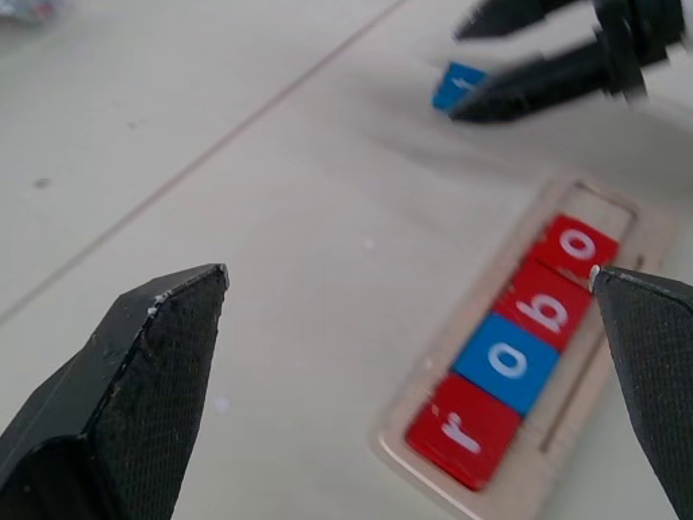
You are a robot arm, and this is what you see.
distance the surface at x=151, y=208 to the surface at x=645, y=326 ... 23 centimeters.
distance the surface at x=582, y=170 to the surface at x=191, y=154 ... 21 centimeters.
distance the surface at x=143, y=455 to the surface at x=528, y=23 ... 29 centimeters.
which farther the surface at x=151, y=208 or the surface at x=645, y=326 ... The surface at x=151, y=208.
the surface at x=143, y=455 observed depth ... 7 centimeters.
